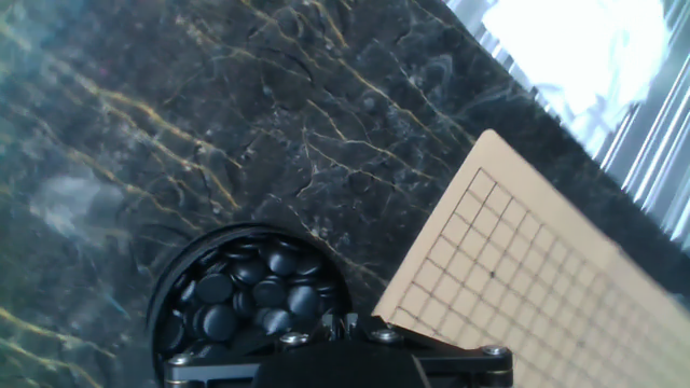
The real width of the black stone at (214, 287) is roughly 2.2 centimetres.
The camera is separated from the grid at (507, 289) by 44.9 centimetres.
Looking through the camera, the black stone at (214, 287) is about 29.9 centimetres away.
